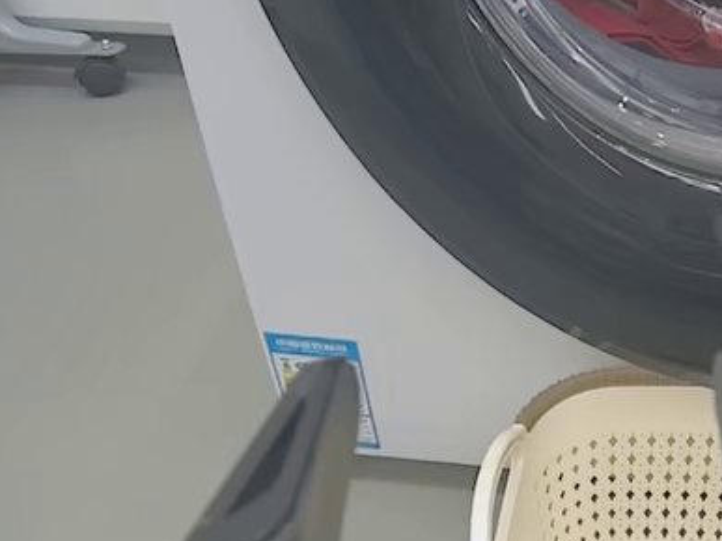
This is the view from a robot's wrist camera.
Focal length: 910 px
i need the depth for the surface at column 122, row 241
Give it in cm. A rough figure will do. It's roughly 93 cm from the lens.
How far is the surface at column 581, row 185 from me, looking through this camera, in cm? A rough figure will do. Roughly 44 cm from the viewpoint.
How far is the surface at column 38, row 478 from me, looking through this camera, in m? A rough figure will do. Roughly 0.70 m.
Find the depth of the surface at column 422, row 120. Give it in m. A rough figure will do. Its depth is about 0.45 m.
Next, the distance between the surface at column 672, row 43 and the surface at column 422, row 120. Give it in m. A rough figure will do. Somewhere around 0.13 m.
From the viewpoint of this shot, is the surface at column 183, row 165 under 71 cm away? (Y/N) N
